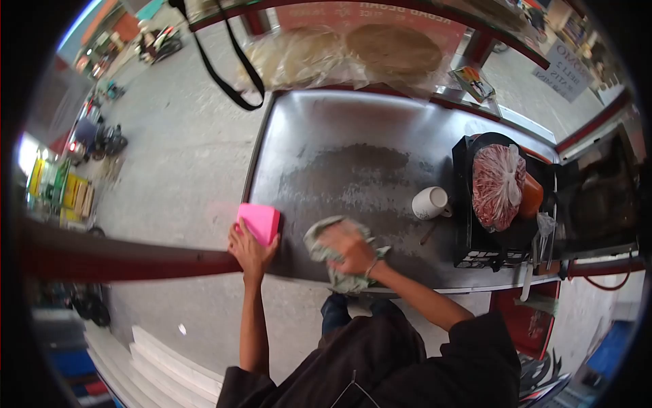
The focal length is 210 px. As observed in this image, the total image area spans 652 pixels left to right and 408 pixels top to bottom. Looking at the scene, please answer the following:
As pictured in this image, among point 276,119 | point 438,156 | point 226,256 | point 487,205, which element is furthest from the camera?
point 276,119

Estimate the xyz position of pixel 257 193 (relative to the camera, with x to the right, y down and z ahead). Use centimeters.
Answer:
(-23.6, -5.8, 61.7)

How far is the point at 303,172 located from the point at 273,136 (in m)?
0.186

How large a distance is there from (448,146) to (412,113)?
0.565ft

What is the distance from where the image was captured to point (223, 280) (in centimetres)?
153.1

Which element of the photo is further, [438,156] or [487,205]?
[438,156]

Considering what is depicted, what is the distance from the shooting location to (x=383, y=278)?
474 mm

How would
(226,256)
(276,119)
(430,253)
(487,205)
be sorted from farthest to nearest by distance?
(276,119)
(430,253)
(226,256)
(487,205)

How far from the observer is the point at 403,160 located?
61.5 centimetres

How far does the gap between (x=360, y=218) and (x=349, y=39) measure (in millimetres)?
469

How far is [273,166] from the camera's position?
63.0 cm

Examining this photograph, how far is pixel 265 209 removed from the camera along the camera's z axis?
1.884ft

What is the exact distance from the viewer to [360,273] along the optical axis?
0.534 meters

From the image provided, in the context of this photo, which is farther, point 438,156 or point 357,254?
point 438,156

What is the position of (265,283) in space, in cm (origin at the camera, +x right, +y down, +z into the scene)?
(-53.3, 56.2, 150.7)

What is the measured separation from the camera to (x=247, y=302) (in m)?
0.420

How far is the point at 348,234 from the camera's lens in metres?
0.548

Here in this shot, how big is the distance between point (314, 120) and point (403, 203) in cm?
39.8

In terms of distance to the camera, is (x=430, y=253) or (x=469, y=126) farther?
(x=469, y=126)

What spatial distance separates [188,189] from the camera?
1843 mm

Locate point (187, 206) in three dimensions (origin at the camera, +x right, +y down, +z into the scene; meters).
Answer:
(-1.518, -0.059, 1.783)

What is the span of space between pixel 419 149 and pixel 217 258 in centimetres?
66.9

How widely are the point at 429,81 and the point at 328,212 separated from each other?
0.435 metres
